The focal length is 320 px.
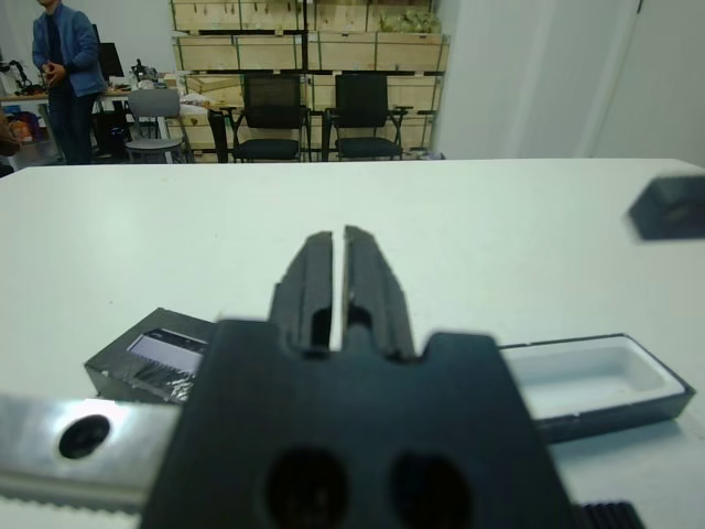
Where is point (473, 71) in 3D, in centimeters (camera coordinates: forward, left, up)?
(232.4, -98.7, 140.6)

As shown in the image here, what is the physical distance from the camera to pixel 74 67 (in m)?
1.960

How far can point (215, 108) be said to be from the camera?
2479 millimetres

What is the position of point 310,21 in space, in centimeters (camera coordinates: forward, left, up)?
(246.4, 19.5, 187.0)

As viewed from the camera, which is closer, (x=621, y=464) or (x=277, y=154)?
(x=621, y=464)

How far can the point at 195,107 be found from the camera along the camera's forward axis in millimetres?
2389

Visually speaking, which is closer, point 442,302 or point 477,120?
point 442,302

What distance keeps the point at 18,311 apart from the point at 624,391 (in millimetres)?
431

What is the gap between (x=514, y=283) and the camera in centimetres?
29.2

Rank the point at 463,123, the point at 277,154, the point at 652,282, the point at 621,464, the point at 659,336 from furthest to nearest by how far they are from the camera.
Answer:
the point at 463,123
the point at 277,154
the point at 652,282
the point at 659,336
the point at 621,464

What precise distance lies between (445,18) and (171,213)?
9.114 ft

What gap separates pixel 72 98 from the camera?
213.5 cm

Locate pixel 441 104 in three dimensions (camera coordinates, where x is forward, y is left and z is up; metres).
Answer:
(2.472, -0.803, 1.239)

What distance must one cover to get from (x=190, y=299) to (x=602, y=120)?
3.152 meters

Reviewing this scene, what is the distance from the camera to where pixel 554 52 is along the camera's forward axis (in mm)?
2206

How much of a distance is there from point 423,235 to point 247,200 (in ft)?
0.815

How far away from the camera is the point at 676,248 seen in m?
0.347

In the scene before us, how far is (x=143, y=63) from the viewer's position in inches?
119.58

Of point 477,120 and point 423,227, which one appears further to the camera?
point 477,120

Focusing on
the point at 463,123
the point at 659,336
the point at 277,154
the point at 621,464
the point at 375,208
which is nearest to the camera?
the point at 621,464

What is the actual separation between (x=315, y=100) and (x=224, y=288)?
8.404 ft

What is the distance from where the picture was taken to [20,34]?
9.421 ft

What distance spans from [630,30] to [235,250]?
3.122m
